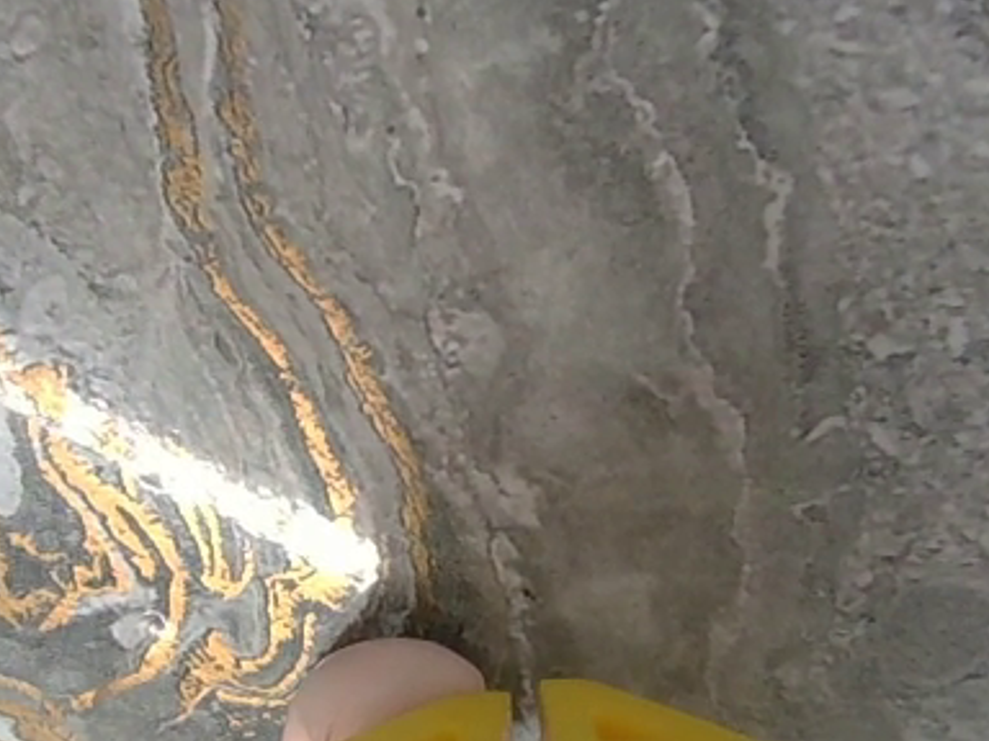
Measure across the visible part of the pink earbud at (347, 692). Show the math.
Actual span ≈ 1.7 cm
Opposite edges: (286, 716), (454, 653)
Span in pixels = √((454 - 286)² + (716 - 653)²) = 179 px
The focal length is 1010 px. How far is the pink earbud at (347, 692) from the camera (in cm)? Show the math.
Distance from the camera = focal length · actual span / span in pixels = 1010 · 1.7 / 179 = 9.6 cm
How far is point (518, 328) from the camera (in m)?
0.088
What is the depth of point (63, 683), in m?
0.106
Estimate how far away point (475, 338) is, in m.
0.088
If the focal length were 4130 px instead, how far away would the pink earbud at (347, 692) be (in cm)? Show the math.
Distance from the camera = focal length · actual span / span in pixels = 4130 · 1.7 / 179 = 39.2 cm
